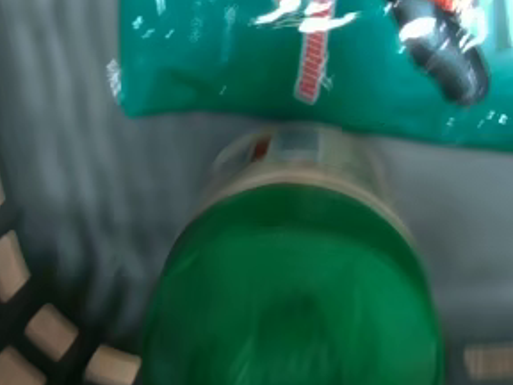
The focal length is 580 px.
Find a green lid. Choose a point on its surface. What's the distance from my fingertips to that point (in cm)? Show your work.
Where the fingertips would meet: pixel (280, 346), depth ≈ 9.5 cm
Green lid: pixel (294, 344), depth ≈ 12.0 cm
Ahead = object depth − fingertip depth = 12.0 − 9.5 = 2.5 cm
Right of the fingertips ≈ 0.3 cm
Down from the fingertips ≈ 0.8 cm
Straight-line distance = √(ahead² + right² + down²) = √(2.5² + 0.3² + 0.8²) = 2.6 cm
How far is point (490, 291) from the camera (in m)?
0.202
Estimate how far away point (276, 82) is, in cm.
17.4
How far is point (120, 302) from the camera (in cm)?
21.3
